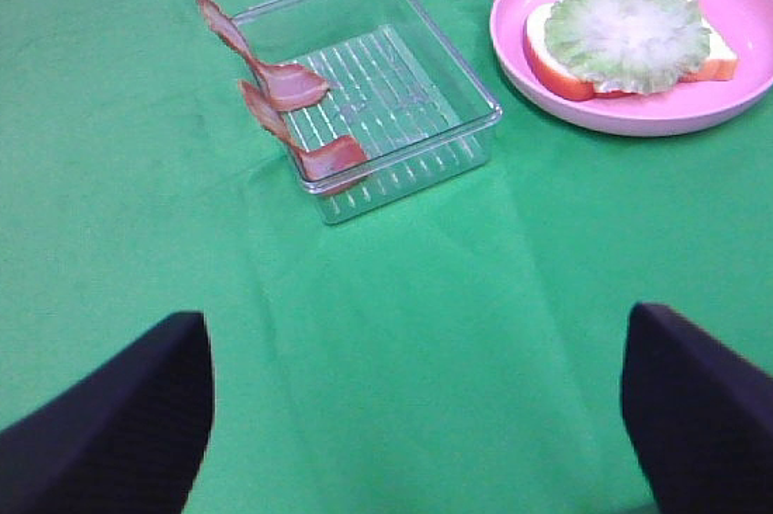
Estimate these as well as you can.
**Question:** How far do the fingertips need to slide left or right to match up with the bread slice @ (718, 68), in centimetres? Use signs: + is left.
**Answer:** -21.8

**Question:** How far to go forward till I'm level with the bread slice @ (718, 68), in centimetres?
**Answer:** 37.8

